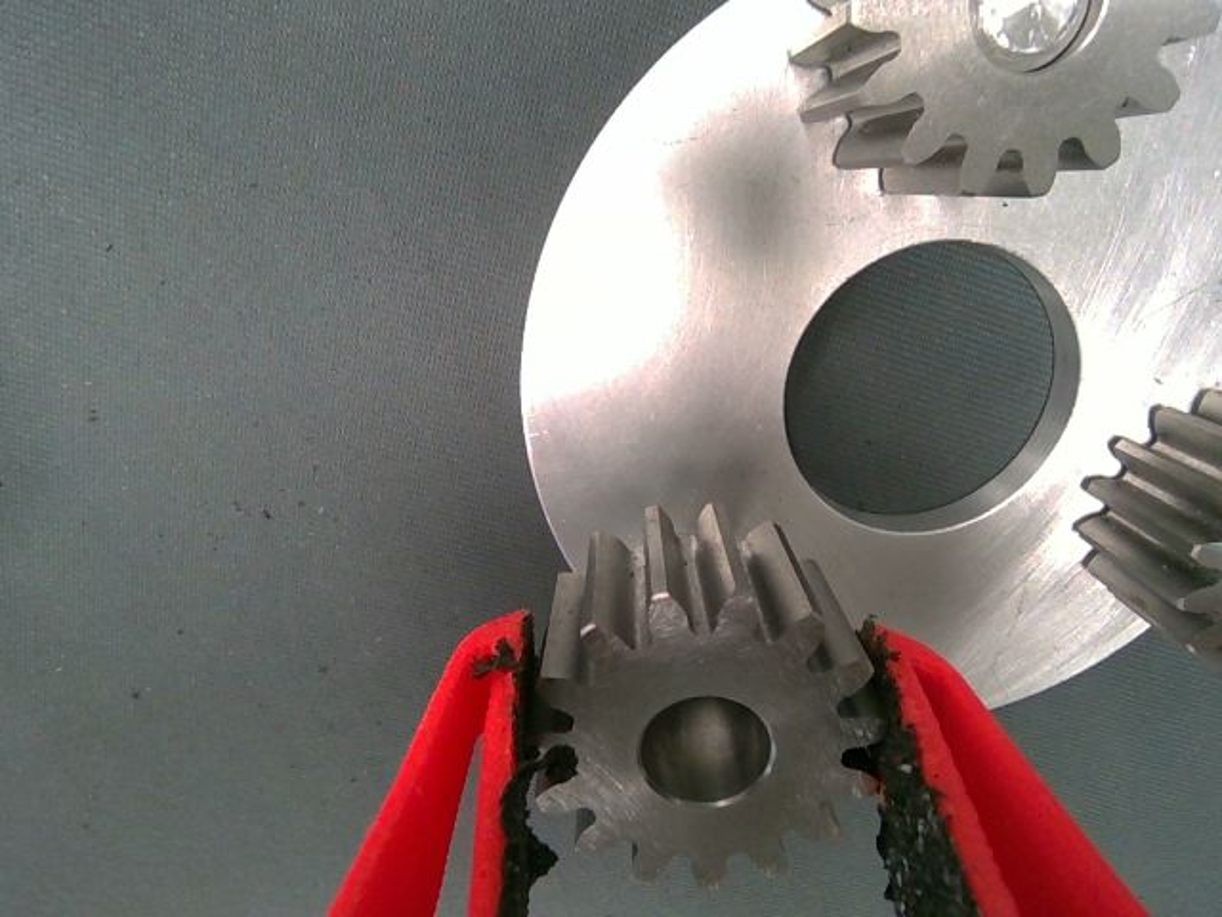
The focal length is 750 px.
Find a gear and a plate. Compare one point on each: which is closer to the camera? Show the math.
Gear: pixel (701, 723), depth: about 8.9 cm
Plate: pixel (629, 363), depth: about 12.4 cm
Depths: 8.9 < 12.4
Answer: gear
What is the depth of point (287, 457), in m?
0.134
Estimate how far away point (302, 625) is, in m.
0.146
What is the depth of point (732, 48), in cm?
10.8
